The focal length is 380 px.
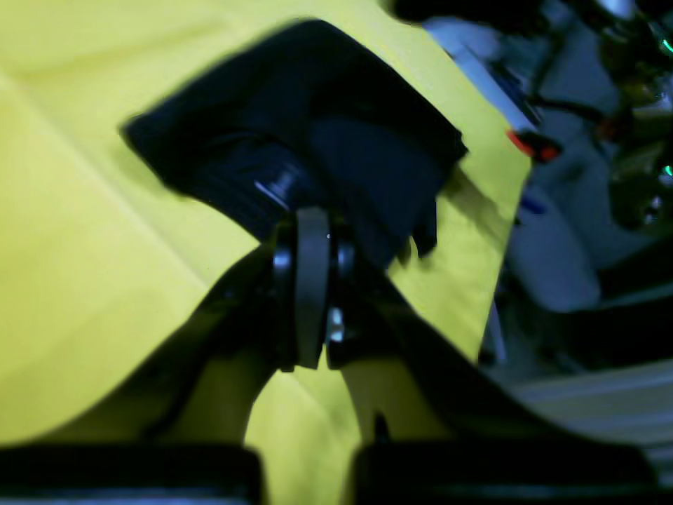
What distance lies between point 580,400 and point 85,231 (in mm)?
338

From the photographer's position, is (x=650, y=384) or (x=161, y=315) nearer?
(x=161, y=315)

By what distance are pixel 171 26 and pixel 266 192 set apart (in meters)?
0.15

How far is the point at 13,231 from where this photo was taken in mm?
157

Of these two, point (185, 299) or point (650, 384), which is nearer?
point (185, 299)

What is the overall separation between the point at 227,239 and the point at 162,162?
2.27 inches

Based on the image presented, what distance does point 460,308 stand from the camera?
12.85 inches

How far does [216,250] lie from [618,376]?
289 millimetres

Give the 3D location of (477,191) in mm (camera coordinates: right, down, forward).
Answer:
(154, -67, 436)

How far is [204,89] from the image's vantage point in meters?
0.25

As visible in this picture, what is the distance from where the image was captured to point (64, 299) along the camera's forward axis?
0.16 metres

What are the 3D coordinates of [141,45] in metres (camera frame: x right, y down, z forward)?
(-0.132, -0.140, 0.247)

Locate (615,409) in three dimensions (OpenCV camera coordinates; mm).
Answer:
(185, 105, 265)

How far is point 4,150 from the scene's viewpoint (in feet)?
0.56

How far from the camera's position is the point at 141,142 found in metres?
0.21

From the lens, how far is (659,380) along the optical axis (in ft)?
0.84

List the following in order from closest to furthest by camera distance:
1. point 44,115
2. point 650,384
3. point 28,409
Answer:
point 28,409, point 44,115, point 650,384

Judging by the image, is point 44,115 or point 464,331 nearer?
point 44,115

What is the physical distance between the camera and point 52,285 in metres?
0.16

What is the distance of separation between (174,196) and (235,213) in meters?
0.04

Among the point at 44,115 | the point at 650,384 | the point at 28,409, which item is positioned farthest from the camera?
the point at 650,384

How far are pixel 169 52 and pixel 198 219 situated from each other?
13.4cm

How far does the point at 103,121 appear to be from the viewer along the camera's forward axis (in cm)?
20.7
